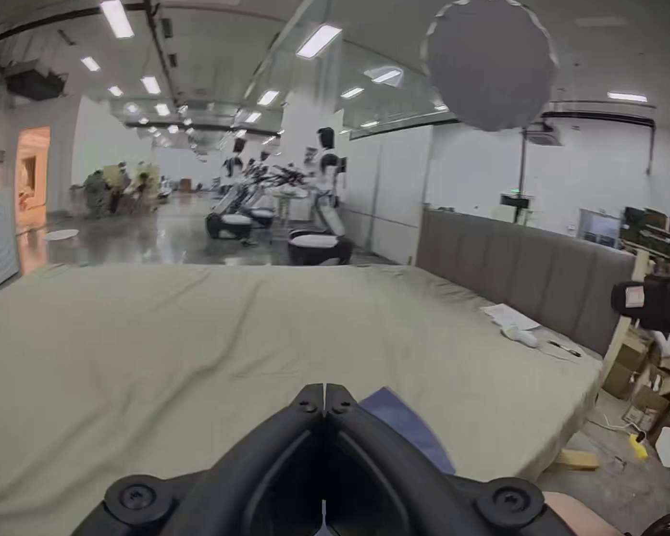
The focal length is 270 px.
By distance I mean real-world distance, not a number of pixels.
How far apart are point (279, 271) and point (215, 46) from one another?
7.810m

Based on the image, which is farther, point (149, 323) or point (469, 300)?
point (469, 300)

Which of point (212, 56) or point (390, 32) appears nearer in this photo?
point (390, 32)

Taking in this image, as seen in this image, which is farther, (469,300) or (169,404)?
(469,300)

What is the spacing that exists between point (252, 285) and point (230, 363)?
0.530 meters

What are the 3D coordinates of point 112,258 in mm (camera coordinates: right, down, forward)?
(-2988, -127, 2878)

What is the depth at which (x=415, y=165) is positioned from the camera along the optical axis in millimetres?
3220

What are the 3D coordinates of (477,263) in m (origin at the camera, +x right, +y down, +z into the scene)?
(0.683, -0.021, 1.200)

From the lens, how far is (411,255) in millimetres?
3414

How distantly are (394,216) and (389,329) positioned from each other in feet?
10.284

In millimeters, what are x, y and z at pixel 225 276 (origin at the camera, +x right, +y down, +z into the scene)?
(-462, 34, 1089)

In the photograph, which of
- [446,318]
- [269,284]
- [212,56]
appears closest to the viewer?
[446,318]

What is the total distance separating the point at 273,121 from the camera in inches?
320.75

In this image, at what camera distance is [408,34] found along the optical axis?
5.032 m

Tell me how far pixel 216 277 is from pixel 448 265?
1148 millimetres

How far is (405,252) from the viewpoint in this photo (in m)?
3.515

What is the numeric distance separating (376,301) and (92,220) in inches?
296.30

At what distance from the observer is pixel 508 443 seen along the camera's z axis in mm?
340

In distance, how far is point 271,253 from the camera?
151.27 inches

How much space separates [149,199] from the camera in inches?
245.40

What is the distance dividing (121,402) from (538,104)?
189.6 centimetres

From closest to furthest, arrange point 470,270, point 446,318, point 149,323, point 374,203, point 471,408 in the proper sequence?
point 471,408 → point 149,323 → point 446,318 → point 470,270 → point 374,203

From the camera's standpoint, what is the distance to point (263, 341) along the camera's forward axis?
0.624 metres
